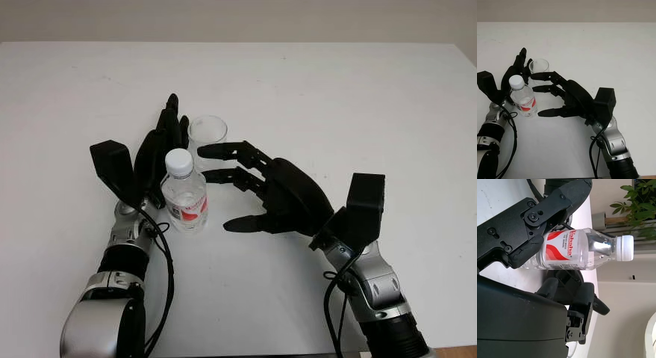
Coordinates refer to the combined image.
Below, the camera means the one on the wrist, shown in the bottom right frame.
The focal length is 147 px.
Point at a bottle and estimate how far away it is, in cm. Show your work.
Location: (576, 252)
Edge pixels: (577, 229), (577, 269)
Apparent size = 269 - 229 = 40 px
Actual size ≈ 5.3 cm
Depth = focal length · actual size / apparent size = 147 · 5.3 / 40 = 19.5 cm
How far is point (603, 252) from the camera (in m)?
0.182
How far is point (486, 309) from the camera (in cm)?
5.4
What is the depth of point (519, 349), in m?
0.065
